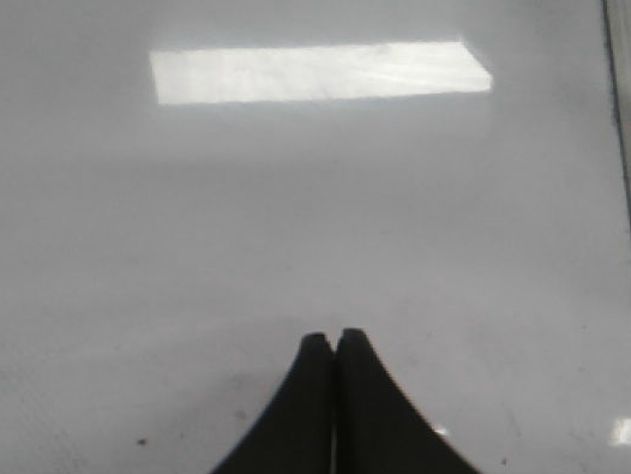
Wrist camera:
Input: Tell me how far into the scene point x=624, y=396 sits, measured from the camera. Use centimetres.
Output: Around 14.4 centimetres.
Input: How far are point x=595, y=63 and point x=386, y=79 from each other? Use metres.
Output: Around 0.057 metres.
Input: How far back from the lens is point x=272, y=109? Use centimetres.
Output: Around 15.5 centimetres.
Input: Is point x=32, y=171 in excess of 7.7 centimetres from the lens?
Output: Yes.
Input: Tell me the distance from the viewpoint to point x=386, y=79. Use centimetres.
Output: Around 15.6 centimetres.
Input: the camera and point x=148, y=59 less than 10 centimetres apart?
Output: No.
